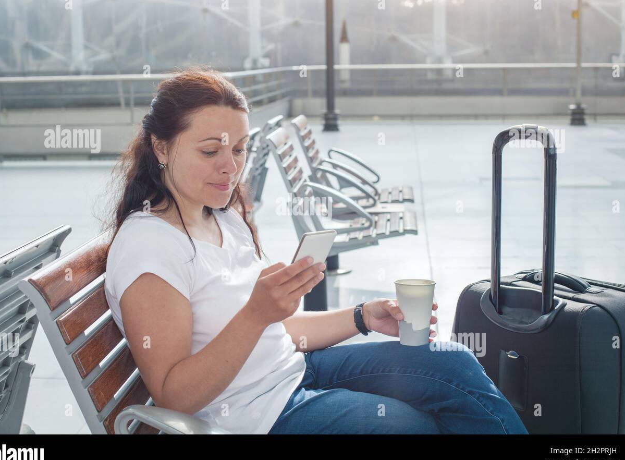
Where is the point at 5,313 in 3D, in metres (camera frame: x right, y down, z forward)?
(-0.74, 0.20, 1.81)

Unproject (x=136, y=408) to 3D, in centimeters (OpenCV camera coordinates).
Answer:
(-36, 36, 153)

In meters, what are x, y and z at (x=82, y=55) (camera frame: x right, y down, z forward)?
(-7.44, -5.63, 24.18)

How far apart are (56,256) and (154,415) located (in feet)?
2.29

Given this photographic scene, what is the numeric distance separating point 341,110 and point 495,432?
52.9ft

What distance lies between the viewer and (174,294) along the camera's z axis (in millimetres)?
1588

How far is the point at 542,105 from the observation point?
17.0 m

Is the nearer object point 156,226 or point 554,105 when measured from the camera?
point 156,226

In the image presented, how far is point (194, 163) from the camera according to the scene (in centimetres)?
181

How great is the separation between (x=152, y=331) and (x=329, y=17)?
40.5 ft

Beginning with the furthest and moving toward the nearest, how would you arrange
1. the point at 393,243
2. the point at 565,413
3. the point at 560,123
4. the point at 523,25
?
the point at 523,25 → the point at 560,123 → the point at 393,243 → the point at 565,413

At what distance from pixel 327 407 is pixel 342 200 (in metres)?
2.60

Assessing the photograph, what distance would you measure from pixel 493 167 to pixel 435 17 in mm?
22150

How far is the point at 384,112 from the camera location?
57.5 ft

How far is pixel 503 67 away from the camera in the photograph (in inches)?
672

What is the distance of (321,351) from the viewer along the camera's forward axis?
2.05 m

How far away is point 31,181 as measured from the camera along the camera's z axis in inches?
360

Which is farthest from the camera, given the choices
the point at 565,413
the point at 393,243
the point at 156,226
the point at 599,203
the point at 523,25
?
the point at 523,25

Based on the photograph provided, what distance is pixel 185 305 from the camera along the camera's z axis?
161 centimetres

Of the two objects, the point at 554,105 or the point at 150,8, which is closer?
the point at 554,105

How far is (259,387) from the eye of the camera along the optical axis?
1.73 metres

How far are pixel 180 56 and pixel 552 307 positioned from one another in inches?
967

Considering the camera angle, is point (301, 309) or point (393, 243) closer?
point (301, 309)
